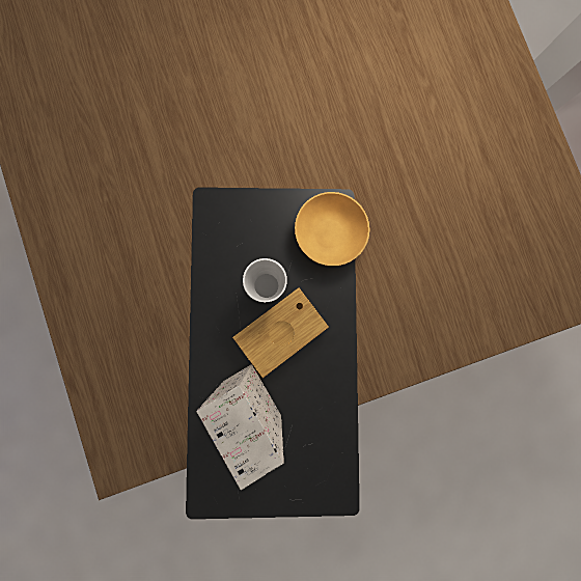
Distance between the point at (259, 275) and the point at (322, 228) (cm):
16.2 cm
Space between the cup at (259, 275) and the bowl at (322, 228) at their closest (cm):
6.3 cm
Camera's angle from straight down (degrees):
5 degrees
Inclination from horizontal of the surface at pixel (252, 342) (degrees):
0 degrees
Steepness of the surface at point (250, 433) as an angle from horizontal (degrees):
0 degrees
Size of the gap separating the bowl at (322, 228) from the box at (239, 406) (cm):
23.7 cm
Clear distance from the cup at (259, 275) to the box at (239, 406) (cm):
12.2 cm
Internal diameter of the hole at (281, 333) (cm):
4.8 cm
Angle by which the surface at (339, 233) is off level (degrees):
1 degree
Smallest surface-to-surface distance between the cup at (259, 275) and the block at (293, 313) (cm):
1.3 cm
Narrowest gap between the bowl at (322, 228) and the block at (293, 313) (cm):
6.0 cm
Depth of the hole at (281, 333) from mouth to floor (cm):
0.6 cm
